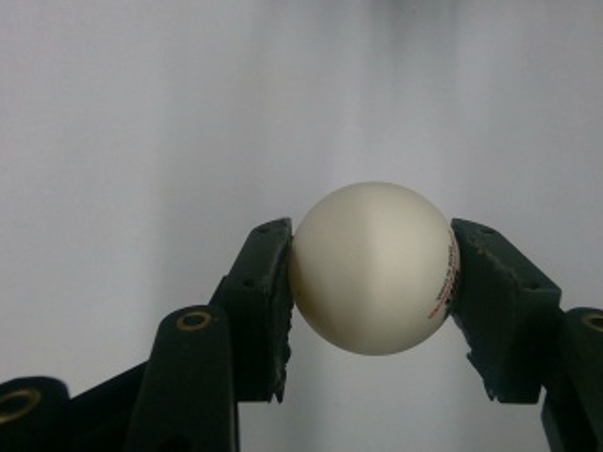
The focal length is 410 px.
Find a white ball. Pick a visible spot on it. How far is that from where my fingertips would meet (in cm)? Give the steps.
Where the fingertips would meet: at (370, 253), depth ≈ 11.4 cm
White ball: at (372, 275), depth ≈ 7.2 cm
Ahead = object depth - fingertip depth = 7.2 - 11.4 = -4.2 cm
Right of the fingertips ≈ -0.3 cm
Down from the fingertips ≈ 0.1 cm
Distance = √(ahead² + right² + down²) = √((-4.2)² + (-0.3)² + 0.1²) = 4.2 cm
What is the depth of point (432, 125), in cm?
26.0
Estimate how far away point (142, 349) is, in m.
0.261
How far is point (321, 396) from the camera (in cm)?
24.4
